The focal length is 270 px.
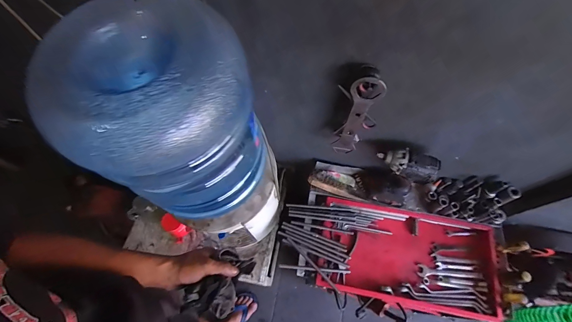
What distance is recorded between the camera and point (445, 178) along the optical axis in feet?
2.587

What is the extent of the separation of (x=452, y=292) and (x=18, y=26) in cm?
113.6

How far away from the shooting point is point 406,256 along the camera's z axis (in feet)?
2.616

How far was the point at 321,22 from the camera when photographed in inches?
17.85

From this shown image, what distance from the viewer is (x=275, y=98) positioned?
0.634 m

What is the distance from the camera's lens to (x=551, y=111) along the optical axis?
49.1 centimetres

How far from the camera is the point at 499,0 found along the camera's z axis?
349 millimetres

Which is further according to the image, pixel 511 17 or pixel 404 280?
pixel 404 280

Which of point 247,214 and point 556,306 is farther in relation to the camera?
point 556,306

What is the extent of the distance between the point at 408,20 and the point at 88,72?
41.7 centimetres

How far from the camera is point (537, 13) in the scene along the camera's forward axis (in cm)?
35.4

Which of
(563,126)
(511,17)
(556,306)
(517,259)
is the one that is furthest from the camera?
(517,259)

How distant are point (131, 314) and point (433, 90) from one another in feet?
1.832

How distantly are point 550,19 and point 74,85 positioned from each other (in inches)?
23.06

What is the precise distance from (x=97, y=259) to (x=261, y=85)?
43.0 centimetres

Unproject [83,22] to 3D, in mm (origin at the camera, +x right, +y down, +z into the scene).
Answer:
(-248, -170, 336)

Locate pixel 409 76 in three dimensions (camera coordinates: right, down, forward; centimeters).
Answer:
(21.1, -14.4, 46.9)

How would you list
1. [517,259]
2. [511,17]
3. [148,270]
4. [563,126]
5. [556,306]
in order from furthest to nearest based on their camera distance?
1. [517,259]
2. [556,306]
3. [563,126]
4. [148,270]
5. [511,17]

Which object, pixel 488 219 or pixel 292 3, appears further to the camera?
pixel 488 219

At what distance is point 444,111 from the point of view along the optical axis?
1.773 ft

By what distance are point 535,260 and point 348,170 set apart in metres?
0.723

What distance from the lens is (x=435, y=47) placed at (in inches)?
16.32

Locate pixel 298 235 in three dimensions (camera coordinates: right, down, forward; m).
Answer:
(0.037, 0.215, 0.792)
